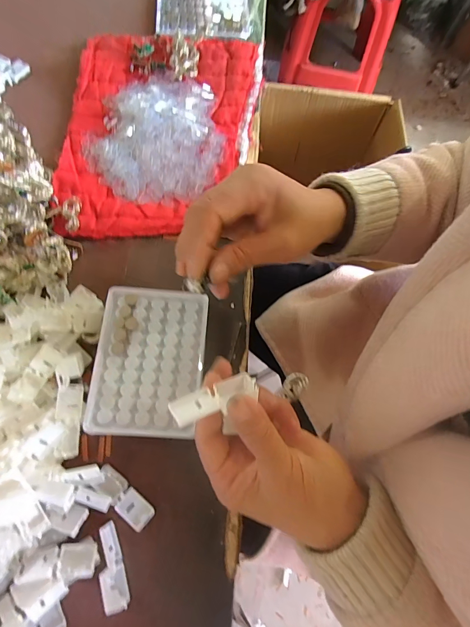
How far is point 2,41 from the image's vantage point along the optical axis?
17.79 inches

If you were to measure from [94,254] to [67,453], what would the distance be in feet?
0.64

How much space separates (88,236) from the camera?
0.36 metres

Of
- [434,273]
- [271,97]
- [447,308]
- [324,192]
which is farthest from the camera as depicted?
[271,97]

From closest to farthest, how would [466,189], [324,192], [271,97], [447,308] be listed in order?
[447,308] → [324,192] → [466,189] → [271,97]

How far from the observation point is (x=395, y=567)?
21.4cm

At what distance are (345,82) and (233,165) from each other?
4.000 ft

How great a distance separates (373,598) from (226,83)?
0.54m

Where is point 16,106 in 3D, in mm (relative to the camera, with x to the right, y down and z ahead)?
(-267, -253, 416)

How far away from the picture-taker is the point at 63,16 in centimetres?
49.5

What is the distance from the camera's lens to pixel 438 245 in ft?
0.74

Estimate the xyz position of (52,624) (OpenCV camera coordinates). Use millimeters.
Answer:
(-136, 232, 254)

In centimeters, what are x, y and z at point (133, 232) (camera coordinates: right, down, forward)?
(-10.9, -8.7, 36.5)

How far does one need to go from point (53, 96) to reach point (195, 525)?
505 millimetres

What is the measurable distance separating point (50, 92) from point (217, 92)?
0.682 feet

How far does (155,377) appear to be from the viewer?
11.92 inches

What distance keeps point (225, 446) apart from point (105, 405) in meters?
0.12

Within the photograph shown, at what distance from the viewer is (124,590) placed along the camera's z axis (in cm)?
26.2

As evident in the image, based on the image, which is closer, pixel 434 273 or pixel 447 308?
pixel 447 308

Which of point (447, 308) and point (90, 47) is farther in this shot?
point (90, 47)

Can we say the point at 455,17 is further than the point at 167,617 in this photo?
Yes

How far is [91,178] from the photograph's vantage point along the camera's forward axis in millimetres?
381

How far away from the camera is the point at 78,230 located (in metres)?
0.36
